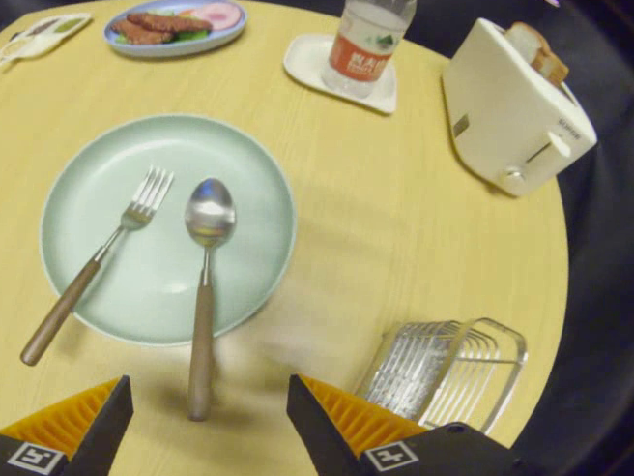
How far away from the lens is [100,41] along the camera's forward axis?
0.28 metres

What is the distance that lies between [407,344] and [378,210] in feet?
0.45

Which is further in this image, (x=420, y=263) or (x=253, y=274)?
(x=420, y=263)

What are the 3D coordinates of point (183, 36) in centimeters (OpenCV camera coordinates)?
(-14.2, -30.7, 29.6)

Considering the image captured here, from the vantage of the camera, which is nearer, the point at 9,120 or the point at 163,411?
the point at 163,411

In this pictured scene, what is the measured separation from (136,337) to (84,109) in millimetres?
277

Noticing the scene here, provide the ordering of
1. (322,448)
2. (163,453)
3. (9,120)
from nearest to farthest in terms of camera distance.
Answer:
1. (322,448)
2. (163,453)
3. (9,120)

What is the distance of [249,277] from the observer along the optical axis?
0.22 m

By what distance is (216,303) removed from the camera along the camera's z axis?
0.20 meters

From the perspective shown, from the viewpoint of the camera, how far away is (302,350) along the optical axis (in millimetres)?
218

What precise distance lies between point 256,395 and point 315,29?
546 millimetres

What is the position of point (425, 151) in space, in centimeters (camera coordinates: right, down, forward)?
(13.3, -11.0, 33.1)

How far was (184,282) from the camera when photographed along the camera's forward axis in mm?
207

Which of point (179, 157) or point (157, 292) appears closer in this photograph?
point (157, 292)

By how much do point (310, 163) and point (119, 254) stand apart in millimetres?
186

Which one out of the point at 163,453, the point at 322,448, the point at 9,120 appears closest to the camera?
the point at 322,448

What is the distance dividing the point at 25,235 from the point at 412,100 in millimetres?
476

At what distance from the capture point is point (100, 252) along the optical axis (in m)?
0.18

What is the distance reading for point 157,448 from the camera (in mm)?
158

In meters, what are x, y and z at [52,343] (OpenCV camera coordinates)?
(-0.195, 0.097, 0.161)

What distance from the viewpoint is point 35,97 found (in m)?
0.22

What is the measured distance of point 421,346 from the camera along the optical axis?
182 mm

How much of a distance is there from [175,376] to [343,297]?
0.14 metres
